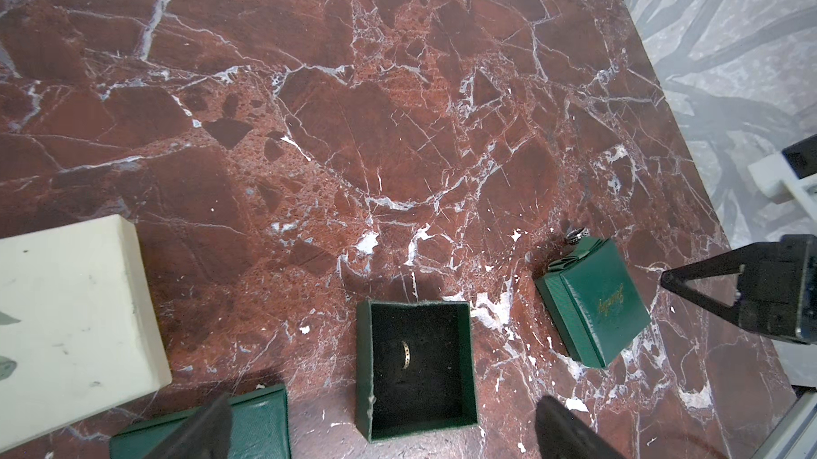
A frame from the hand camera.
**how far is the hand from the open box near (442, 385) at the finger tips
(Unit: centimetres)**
About 14.1cm straight-line.

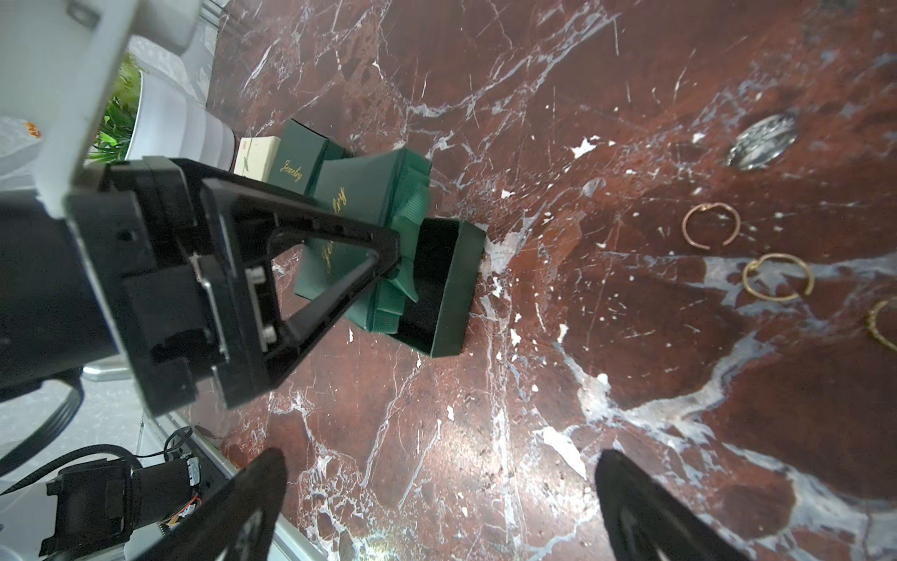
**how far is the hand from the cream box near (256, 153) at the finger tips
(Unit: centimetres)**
About 38.6cm straight-line.

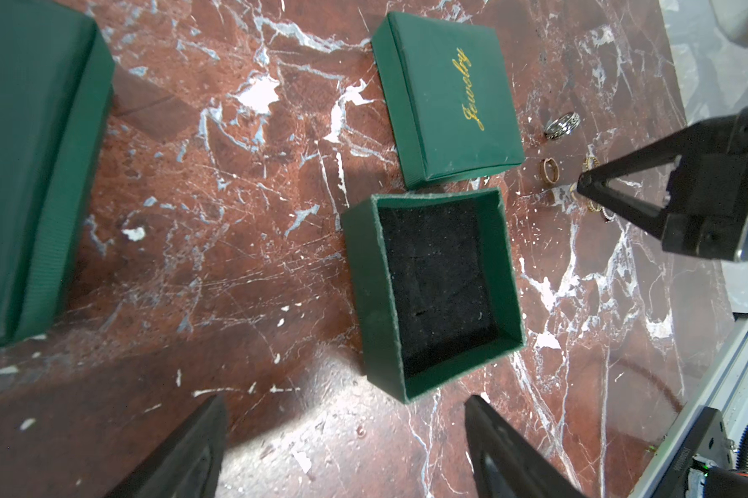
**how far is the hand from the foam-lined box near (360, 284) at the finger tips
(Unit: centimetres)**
About 5.5cm straight-line.

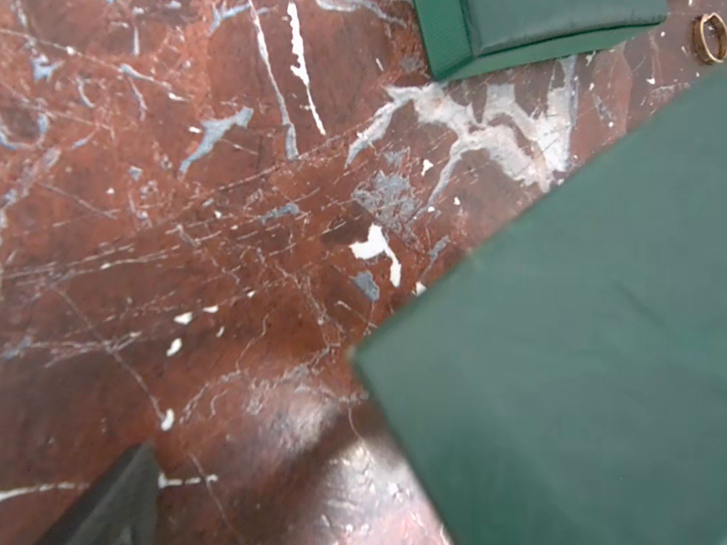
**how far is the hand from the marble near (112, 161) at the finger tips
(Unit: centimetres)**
About 7.9cm straight-line.

